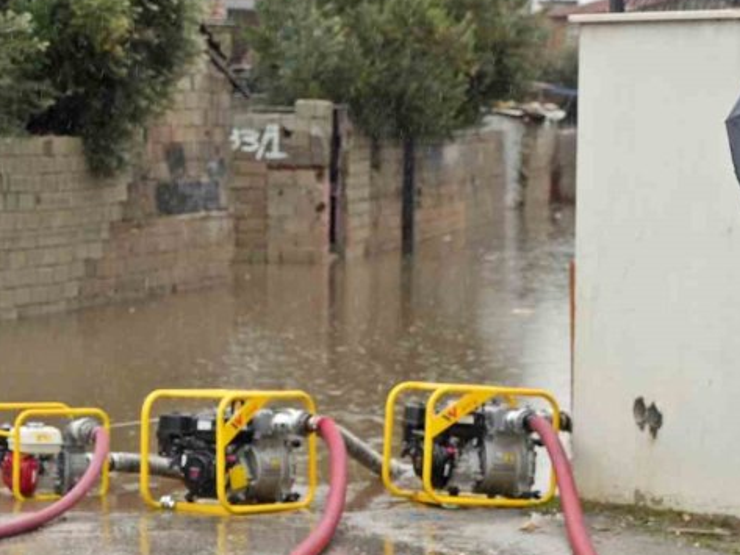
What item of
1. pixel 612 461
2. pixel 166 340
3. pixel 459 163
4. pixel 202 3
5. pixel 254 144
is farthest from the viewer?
pixel 459 163

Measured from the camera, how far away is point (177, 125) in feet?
91.5

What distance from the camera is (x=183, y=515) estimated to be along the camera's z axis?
9.86 m

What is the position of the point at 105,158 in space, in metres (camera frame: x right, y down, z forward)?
(-3.34, -1.50, 25.06)

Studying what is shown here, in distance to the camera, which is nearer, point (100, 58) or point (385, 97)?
point (100, 58)

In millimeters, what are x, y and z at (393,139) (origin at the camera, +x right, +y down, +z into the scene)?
(422, -2470, 35435)

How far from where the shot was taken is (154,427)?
1545 cm

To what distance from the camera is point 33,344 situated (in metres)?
21.0

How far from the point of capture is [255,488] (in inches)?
395

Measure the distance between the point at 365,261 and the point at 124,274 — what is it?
7.46 meters

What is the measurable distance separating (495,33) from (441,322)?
1602 centimetres

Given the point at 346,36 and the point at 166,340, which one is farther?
the point at 346,36

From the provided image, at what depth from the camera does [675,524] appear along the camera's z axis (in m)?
8.72

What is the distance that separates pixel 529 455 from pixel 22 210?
14.4 metres

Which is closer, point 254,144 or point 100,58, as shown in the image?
point 100,58

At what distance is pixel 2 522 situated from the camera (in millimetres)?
8941

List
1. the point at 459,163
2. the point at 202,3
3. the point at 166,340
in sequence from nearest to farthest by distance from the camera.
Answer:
the point at 166,340
the point at 202,3
the point at 459,163

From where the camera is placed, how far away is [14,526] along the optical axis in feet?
28.3

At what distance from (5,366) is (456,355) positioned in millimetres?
4514

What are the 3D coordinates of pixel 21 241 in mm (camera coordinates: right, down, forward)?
(-4098, -423, 23373)

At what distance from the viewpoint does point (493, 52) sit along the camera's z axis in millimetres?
38612

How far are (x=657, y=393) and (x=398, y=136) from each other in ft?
88.1

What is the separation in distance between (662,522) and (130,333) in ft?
45.8
